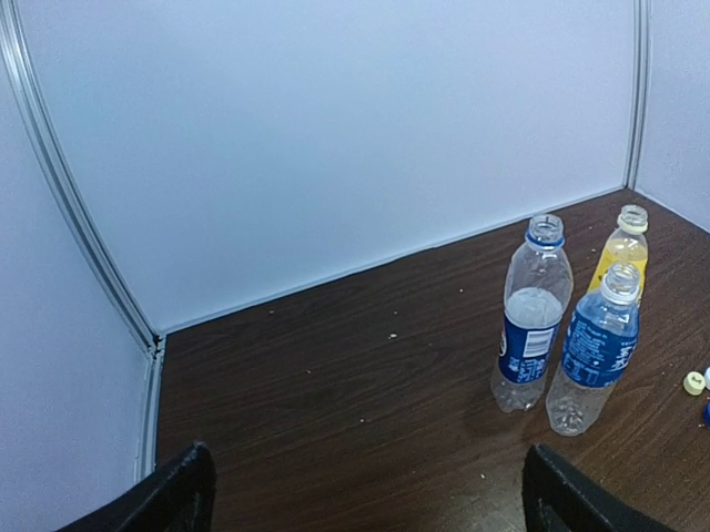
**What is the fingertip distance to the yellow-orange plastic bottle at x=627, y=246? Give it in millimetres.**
333

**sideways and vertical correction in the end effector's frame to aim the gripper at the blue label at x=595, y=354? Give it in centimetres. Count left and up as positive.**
(-18.7, -7.9)

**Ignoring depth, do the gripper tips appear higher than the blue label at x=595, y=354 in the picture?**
no

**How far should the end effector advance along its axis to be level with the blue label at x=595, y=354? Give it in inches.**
6.0

